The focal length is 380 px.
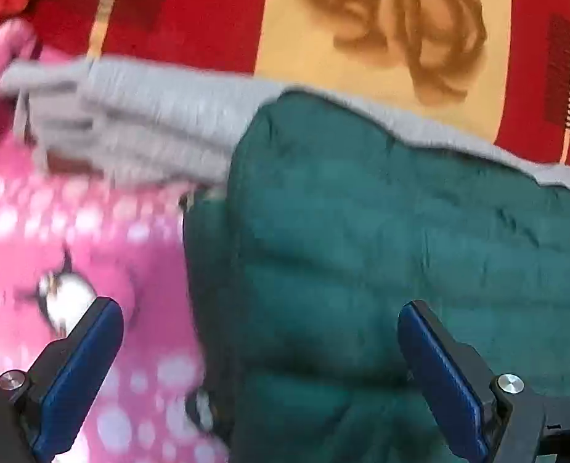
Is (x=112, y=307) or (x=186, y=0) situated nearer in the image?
(x=112, y=307)

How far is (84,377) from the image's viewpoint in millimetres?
80

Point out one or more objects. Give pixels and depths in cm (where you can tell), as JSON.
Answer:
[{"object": "folded dark green quilted jacket", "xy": [437, 273]}, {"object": "folded grey sweat garment", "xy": [142, 125], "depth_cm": 21.8}]

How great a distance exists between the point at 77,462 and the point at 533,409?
0.564 feet

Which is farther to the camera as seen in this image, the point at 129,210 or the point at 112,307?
the point at 129,210

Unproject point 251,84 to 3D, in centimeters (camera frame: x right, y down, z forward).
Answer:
(-2.5, -11.1, 27.2)

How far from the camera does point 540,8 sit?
1.027ft

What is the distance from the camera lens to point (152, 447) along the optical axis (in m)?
0.140

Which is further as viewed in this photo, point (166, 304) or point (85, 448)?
point (166, 304)

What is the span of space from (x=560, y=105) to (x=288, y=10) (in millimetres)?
360

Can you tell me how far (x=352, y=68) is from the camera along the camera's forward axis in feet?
1.014

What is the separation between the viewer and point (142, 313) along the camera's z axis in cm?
18.5

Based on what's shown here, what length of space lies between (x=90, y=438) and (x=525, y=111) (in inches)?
19.15

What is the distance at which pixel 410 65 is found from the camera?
0.317m

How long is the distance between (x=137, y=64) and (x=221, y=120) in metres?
0.070

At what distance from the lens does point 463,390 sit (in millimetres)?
76

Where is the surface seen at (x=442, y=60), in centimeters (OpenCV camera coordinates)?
(15.6, -16.3, 32.0)

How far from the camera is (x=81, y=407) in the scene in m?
0.076
